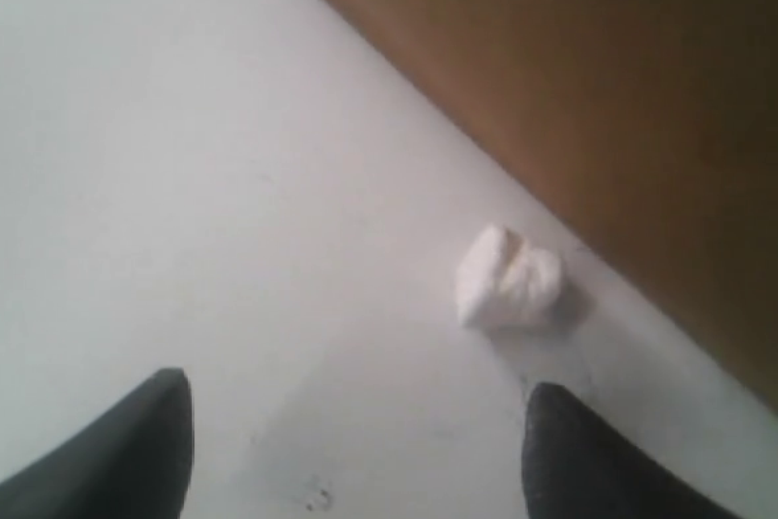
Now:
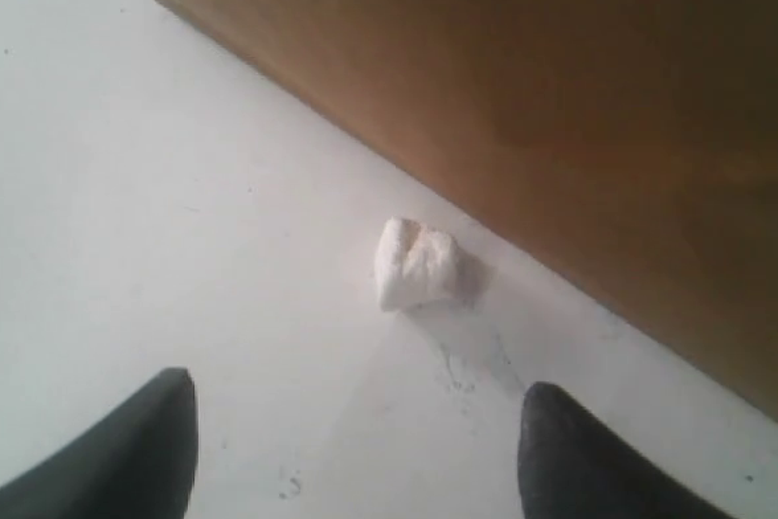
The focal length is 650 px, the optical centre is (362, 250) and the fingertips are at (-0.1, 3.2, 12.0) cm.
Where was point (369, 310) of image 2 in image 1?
[443, 323]
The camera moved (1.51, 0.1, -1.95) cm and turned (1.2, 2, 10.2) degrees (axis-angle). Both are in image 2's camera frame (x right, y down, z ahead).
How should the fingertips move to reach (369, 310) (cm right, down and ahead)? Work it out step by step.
In image 1: (443, 323)
Lens distortion: small
Corrected for the turn = (443, 323) rotated by (-1.2, -2, -10.2) degrees = (433, 323)
Disparity in x = 433 - 369 = 64 px
Pixels from centre = 433 - 362 = 71 px
Depth = (focal length * move right - pixels from centre * move ahead) / disparity = (650 * 1.51 - 71 * (-1.95)) / 64 = (981.5 - (-138.45)) / 64 = 1119.95 / 64 = 17.5 cm
Right of the camera = (x - centre x) * depth / focal length = (369 - 362) * 17.5 / 650 = 0.2 cm
Down from the camera = (y - centre y) * depth / focal length = (310 - 250) * 17.5 / 650 = 1.6 cm
Offset = (right, down, depth) - fingertips = (0.2, 1.6, 17.5) - (-0.1, 3.2, 12.0) = (0.3, -1.6, 5.5) cm
Between the fingers? no
